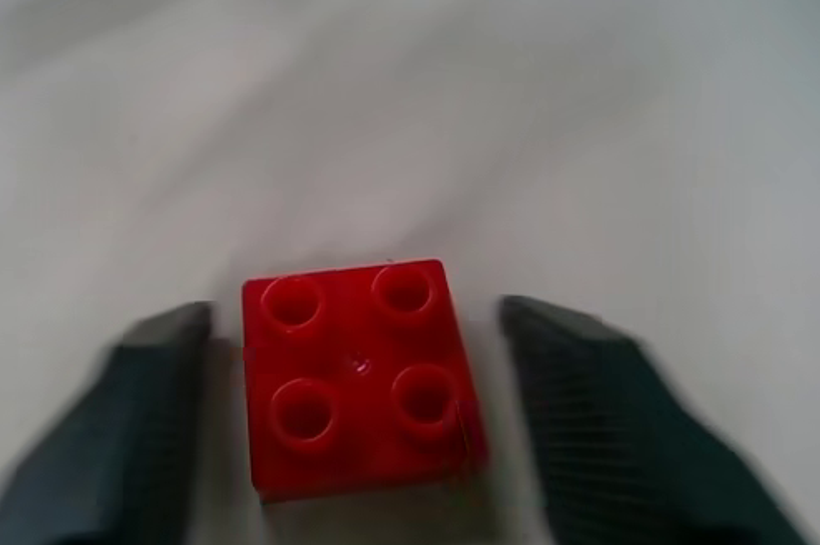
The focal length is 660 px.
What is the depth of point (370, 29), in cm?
15.6
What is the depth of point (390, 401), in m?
0.092
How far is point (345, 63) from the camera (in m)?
0.150
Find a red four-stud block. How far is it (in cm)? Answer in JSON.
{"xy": [356, 366], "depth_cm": 9.5}
